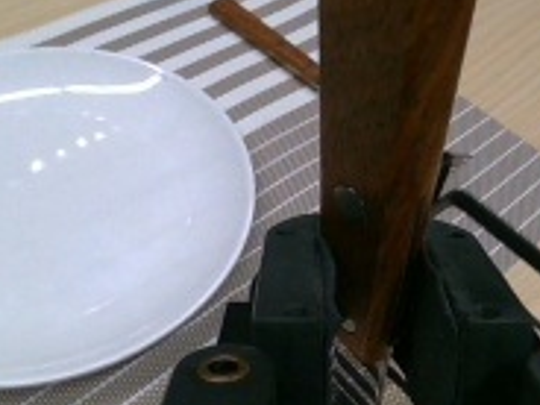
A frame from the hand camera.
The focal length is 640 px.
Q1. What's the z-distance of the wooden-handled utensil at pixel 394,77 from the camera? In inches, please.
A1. 2.6 in

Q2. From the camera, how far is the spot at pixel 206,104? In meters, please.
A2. 0.346 m

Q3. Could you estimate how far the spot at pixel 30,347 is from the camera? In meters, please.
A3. 0.262 m

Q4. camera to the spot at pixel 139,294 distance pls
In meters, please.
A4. 0.282 m

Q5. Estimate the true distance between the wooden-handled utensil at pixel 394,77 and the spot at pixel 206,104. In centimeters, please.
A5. 28.6 cm

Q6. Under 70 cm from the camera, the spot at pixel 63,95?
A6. yes

